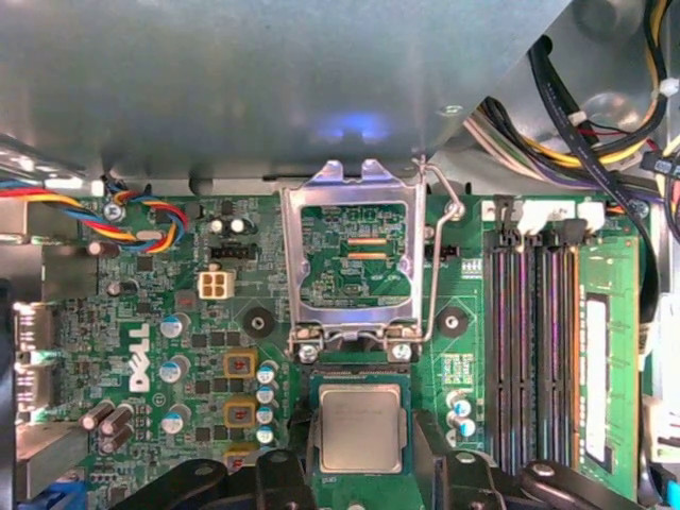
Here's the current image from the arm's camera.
**Estimate how far from the lens the metal socket bracket at <326, 190> is.
a: 2.9 inches
b: 5.5 inches**
b

**Width across the metal socket bracket at <326, 190>, please.
a: 1.9 inches
b: 1.0 inches**
a

